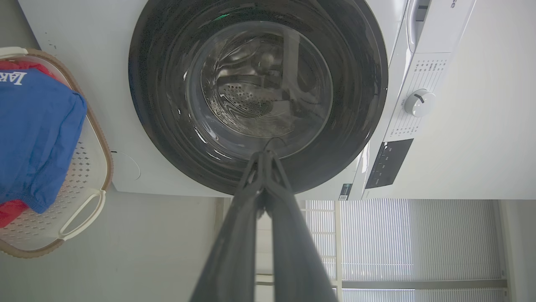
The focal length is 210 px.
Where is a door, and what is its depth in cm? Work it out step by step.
Position in the image: (154, 104)
Opposite edges: (132, 97), (385, 97)
Span in pixels = 385 - 132 = 253 px
Actual span ~ 49.1 cm
Depth = focal length * actual span / span in pixels = 210 * 49.1 / 253 = 40.8 cm
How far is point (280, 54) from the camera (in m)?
0.415
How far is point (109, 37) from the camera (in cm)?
38.3
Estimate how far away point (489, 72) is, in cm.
40.9
